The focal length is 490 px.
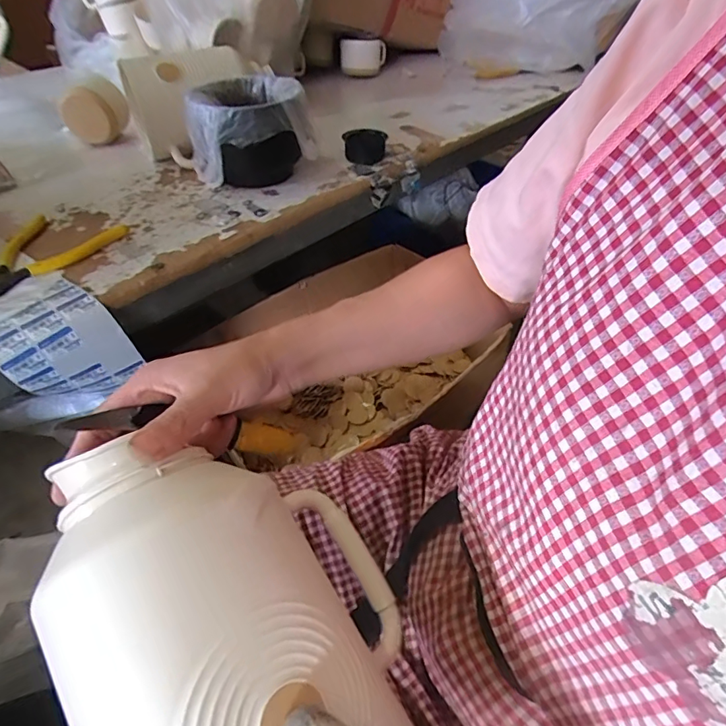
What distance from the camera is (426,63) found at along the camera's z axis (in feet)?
3.781

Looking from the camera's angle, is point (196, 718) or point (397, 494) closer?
point (196, 718)

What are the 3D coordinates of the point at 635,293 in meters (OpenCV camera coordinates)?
(0.112, -0.029, 0.200)

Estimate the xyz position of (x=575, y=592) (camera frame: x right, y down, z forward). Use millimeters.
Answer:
(96, 103, 220)

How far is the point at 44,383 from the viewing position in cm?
48.1

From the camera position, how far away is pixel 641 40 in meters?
0.235

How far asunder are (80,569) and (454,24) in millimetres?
1340

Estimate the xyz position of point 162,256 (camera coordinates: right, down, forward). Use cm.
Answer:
(-23.0, -12.2, 56.0)

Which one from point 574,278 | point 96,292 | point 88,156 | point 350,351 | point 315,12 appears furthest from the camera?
point 315,12

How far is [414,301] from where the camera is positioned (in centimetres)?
39.2

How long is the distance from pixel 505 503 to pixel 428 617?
0.437 feet

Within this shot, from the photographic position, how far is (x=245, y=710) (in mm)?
207

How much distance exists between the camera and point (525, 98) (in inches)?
39.76

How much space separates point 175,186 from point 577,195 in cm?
60.8

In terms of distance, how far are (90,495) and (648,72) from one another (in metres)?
0.341

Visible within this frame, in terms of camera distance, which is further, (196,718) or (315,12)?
(315,12)

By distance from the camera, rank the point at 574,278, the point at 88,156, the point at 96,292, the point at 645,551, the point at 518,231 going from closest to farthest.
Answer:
the point at 645,551 → the point at 574,278 → the point at 518,231 → the point at 96,292 → the point at 88,156

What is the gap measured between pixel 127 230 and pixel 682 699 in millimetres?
649

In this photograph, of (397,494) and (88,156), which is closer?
(397,494)

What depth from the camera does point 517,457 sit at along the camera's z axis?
0.849 feet

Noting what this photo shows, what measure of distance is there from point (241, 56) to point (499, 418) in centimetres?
76.2

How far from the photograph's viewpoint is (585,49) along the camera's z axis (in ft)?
3.414

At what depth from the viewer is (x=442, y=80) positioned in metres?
1.122
